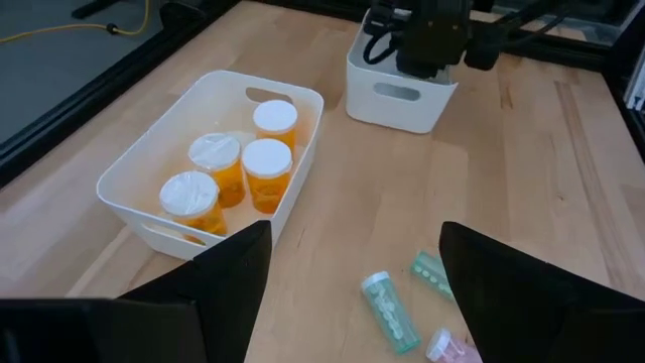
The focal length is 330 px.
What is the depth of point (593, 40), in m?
0.639
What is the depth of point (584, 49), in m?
0.612
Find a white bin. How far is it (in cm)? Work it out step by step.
Pixel: (399, 101)
Endpoints: (347, 67), (441, 112)
Size in the image = √((441 - 347)² + (112 - 67)²) = 104 px
Real size ≈ 13.1 cm
Distance from the camera = focal length · real size / size in the image = 330 · 13.1 / 104 = 41.6 cm
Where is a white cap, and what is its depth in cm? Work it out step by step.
Pixel: (188, 192)
Endpoints: (163, 207), (213, 182)
Size in the image = √((213 - 163)² + (207 - 182)²) = 56 px
Real size ≈ 4.3 cm
Distance from the camera = focal length · real size / size in the image = 330 · 4.3 / 56 = 25.3 cm
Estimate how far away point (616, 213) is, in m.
0.378
